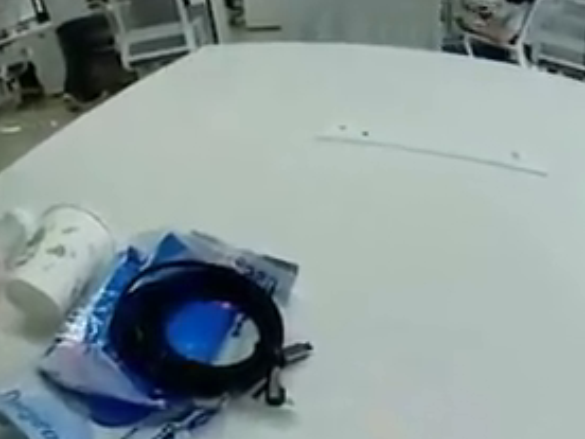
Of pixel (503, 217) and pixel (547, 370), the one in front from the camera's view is pixel (547, 370).
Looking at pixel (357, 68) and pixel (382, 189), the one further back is pixel (357, 68).
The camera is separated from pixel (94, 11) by 328cm.
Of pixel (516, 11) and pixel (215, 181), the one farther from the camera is pixel (516, 11).
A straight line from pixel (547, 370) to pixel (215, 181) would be 37cm long.
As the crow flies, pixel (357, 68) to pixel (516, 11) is 181cm.
